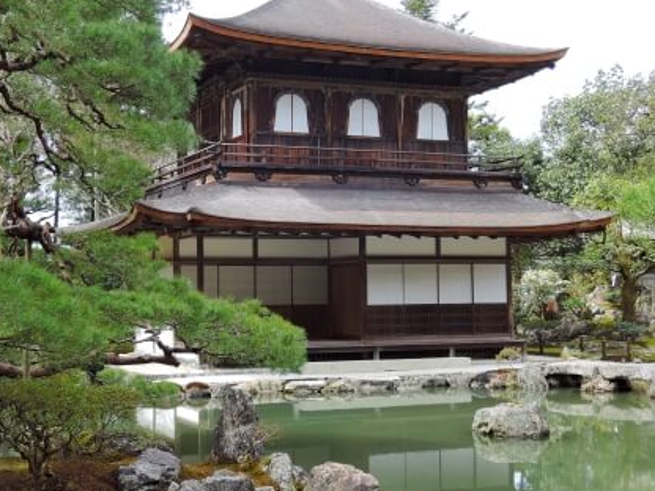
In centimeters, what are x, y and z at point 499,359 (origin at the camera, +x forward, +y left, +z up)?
(1831, -334, -221)

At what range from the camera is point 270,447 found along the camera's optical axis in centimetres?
1070

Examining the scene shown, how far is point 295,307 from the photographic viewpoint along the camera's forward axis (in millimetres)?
19400

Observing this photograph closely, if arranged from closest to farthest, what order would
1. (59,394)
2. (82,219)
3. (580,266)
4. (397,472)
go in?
(59,394) → (397,472) → (580,266) → (82,219)

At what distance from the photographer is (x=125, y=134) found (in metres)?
7.42

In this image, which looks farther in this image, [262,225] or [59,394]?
[262,225]

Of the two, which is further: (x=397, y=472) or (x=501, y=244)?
(x=501, y=244)

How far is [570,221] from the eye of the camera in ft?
59.1

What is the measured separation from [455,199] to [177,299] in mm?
12886

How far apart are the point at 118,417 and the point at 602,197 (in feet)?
56.6

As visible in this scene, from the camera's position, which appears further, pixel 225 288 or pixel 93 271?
pixel 225 288

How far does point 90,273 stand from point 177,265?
9.69m

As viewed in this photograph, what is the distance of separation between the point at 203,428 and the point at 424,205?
26.0 ft

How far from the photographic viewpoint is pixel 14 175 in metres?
19.3

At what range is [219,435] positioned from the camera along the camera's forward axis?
8683 millimetres

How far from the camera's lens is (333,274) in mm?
19336

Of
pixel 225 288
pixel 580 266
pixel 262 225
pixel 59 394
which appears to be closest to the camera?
pixel 59 394

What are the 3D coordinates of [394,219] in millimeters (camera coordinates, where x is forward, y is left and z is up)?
(17098, -1214, 472)

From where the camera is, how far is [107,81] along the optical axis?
22.3 ft

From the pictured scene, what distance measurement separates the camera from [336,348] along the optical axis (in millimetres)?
17271

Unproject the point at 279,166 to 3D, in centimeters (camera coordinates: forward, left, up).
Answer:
(1840, 94, 155)

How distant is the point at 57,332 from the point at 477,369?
12.6 meters

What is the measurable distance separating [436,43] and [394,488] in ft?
42.8
